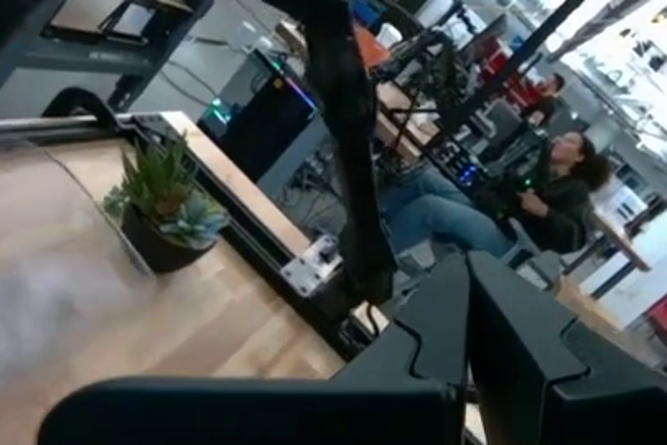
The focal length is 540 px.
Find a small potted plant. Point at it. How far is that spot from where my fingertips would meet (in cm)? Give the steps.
Where the fingertips would meet: pixel (460, 277), depth ≈ 11.0 cm
Small potted plant: pixel (173, 220), depth ≈ 55.0 cm
Ahead = object depth − fingertip depth = 55.0 − 11.0 = 44.0 cm
Right of the fingertips ≈ -25.5 cm
Down from the fingertips ≈ 1.8 cm
Distance = √(ahead² + right² + down²) = √(44.0² + (-25.5)² + 1.8²) = 50.9 cm
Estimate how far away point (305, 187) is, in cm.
316.2
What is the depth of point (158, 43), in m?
2.03
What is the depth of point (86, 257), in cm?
53.9
